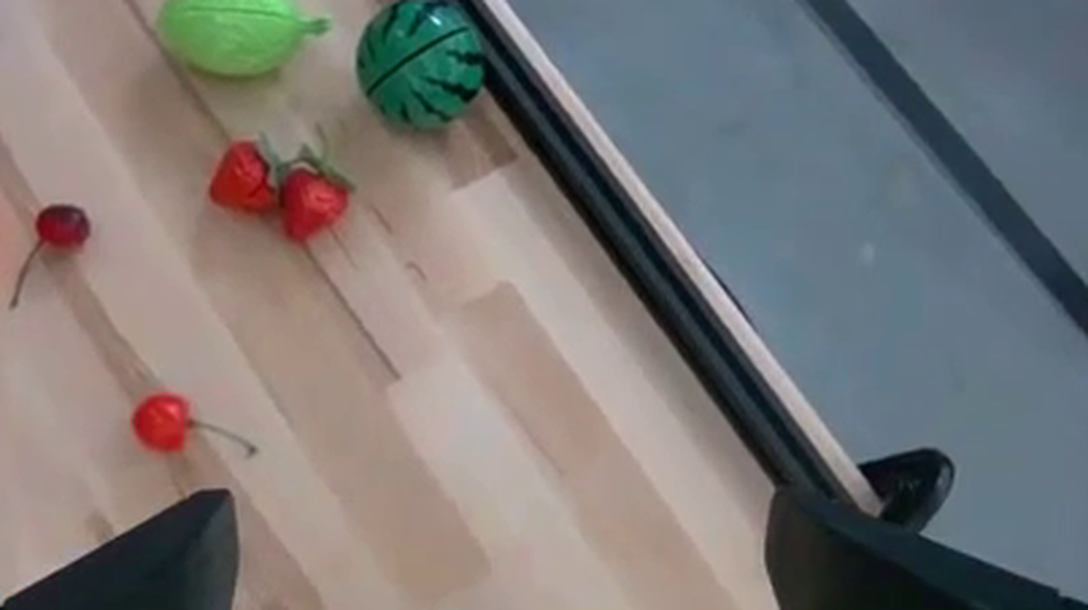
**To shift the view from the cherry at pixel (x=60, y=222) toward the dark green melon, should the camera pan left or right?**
right

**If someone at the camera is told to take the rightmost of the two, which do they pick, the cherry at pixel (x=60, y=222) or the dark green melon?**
the dark green melon

